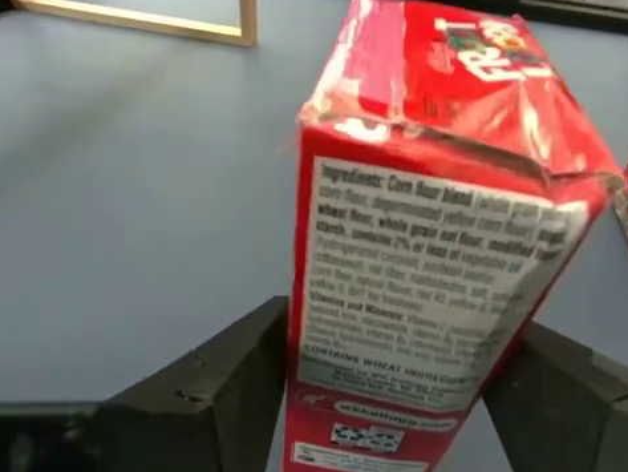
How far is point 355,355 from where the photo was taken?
7.8 cm

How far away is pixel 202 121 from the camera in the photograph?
298mm

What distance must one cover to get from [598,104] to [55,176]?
41.6 cm

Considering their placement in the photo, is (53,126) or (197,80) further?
(197,80)

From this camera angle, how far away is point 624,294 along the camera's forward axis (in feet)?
0.639

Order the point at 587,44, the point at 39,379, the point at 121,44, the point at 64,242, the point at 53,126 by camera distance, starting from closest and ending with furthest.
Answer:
the point at 39,379 → the point at 64,242 → the point at 53,126 → the point at 121,44 → the point at 587,44

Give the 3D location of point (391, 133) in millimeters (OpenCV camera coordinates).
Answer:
(10, -13, 53)

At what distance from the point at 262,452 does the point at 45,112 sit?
30.1 cm

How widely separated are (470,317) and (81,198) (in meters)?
0.222

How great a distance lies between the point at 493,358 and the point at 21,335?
0.171m

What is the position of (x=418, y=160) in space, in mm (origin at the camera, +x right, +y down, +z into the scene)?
(13, -9, 52)

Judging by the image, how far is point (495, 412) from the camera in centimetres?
8.8

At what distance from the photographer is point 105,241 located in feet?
0.678

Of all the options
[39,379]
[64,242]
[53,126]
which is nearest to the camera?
[39,379]

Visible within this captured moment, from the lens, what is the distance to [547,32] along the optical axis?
505mm

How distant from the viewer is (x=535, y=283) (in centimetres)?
5.8

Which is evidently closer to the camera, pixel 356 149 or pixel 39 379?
pixel 356 149

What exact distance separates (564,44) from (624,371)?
534 mm

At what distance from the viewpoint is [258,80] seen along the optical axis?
0.354 metres

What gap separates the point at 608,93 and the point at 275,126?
1.032 feet

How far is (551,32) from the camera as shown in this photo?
0.506m

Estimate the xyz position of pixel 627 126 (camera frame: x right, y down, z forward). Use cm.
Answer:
(25.2, -8.8, 32.8)

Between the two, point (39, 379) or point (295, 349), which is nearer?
point (295, 349)
